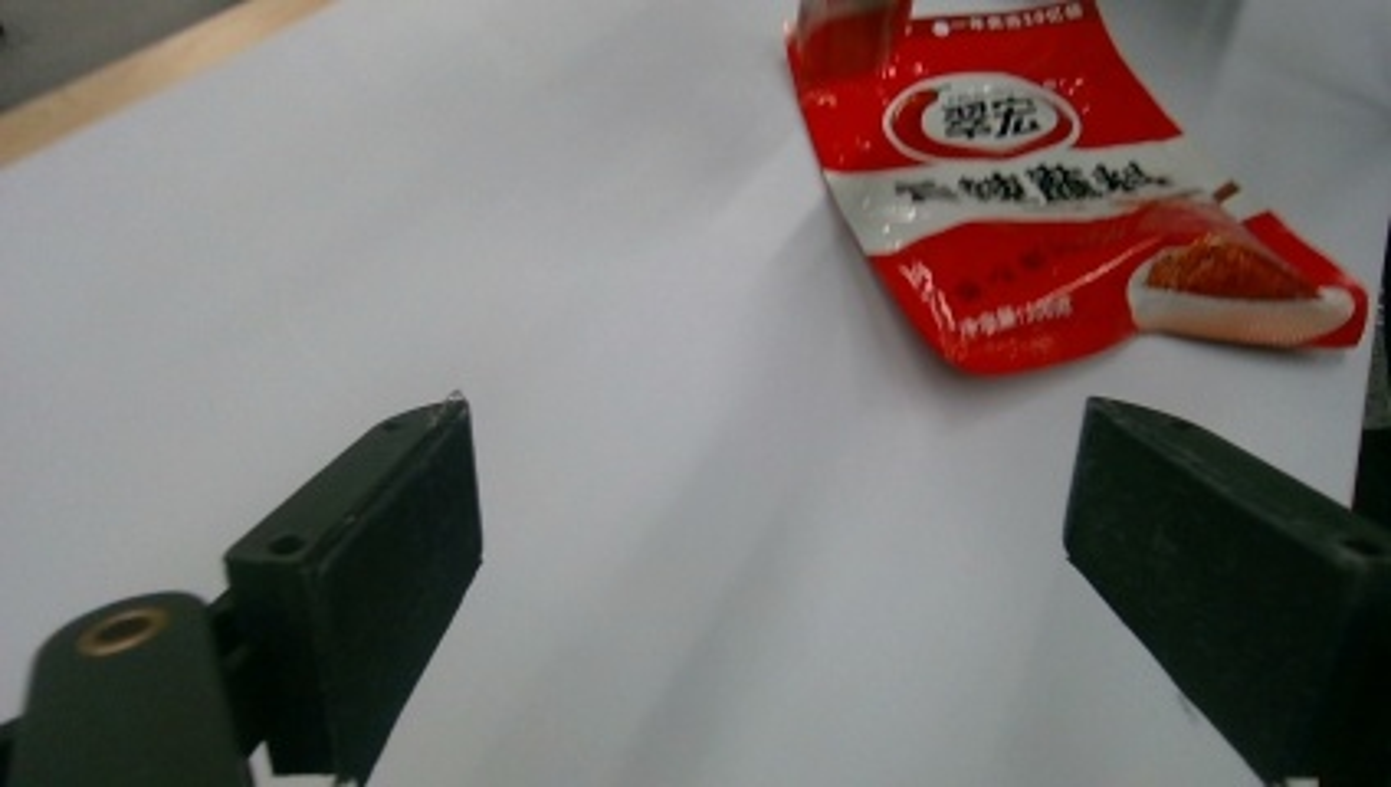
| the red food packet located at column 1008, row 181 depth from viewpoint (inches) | 11.2 |
